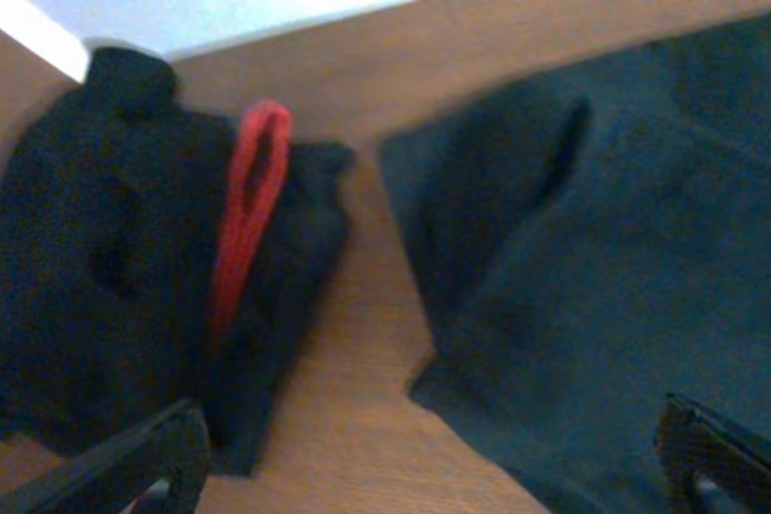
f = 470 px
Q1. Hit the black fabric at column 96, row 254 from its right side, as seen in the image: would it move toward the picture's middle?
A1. no

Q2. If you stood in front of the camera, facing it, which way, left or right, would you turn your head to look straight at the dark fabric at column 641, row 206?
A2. left

